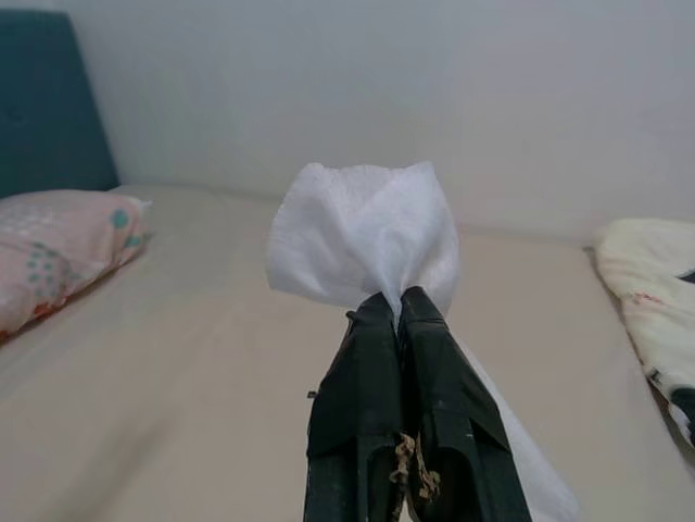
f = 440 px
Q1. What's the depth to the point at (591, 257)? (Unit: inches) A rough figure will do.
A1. 33 inches

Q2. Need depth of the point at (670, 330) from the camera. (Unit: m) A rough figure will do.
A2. 0.60 meters

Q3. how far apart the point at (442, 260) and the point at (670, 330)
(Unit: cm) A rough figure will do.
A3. 64 centimeters

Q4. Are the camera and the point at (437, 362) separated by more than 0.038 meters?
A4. yes

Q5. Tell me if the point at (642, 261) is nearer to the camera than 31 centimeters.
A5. no

